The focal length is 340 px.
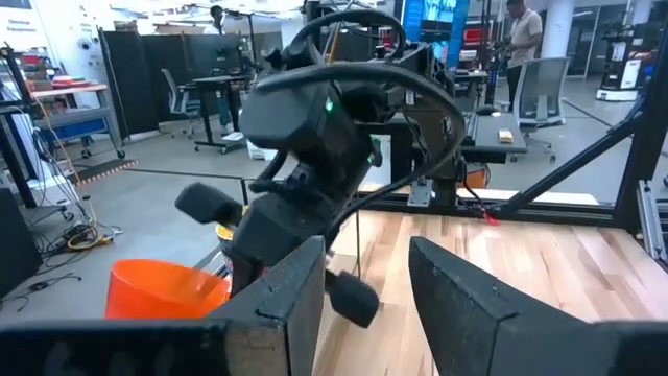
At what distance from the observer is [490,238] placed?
0.699m

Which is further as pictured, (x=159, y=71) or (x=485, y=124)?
(x=159, y=71)

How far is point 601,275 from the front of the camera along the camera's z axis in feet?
1.868

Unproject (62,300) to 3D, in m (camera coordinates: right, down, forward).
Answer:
(-1.639, 0.645, 1.994)

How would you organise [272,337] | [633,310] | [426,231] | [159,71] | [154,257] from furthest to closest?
1. [159,71]
2. [154,257]
3. [426,231]
4. [633,310]
5. [272,337]

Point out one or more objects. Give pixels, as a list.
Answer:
- red-orange bowl (167,289)

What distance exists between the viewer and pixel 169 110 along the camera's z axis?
5652mm

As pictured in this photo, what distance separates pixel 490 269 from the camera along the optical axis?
0.602m

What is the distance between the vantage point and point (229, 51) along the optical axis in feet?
15.113

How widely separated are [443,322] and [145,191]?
4094 millimetres

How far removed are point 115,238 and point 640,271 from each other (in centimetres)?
313.1

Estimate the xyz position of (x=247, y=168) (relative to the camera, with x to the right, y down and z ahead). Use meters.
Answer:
(-1.072, -0.279, 4.066)

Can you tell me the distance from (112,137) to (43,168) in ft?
5.790

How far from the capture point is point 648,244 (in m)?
0.625

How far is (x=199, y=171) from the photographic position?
13.266 ft

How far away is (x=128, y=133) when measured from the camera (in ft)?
16.823

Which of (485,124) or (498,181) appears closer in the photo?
(485,124)

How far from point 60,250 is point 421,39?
113.95 inches
